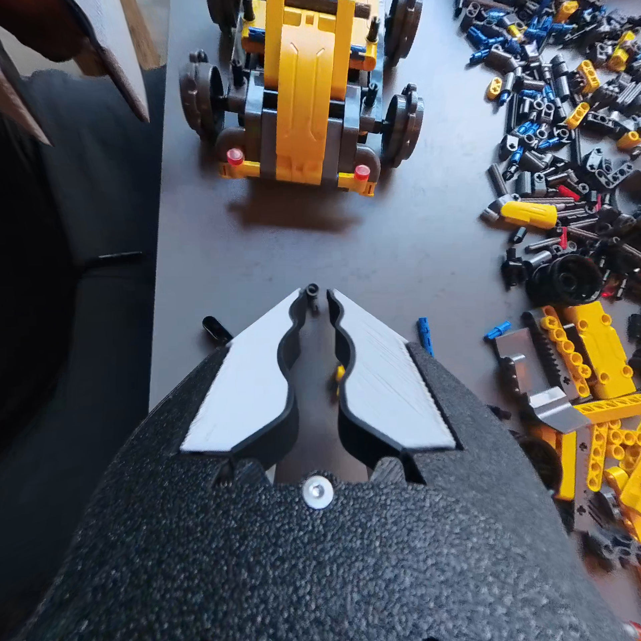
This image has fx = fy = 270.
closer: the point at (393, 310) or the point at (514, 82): the point at (393, 310)
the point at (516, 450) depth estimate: 2.5 in
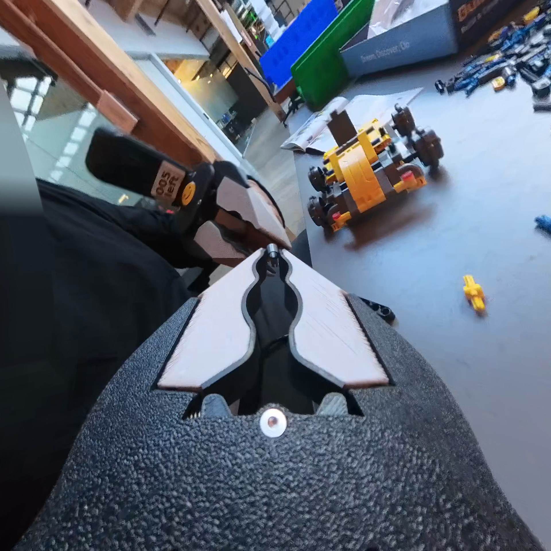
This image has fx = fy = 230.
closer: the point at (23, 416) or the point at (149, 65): the point at (23, 416)
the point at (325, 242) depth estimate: 10.3 in
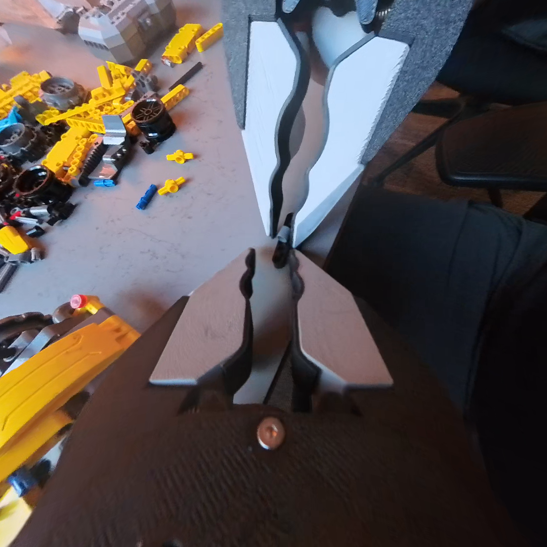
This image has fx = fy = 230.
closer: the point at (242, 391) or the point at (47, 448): the point at (47, 448)
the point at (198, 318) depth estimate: 3.3 in
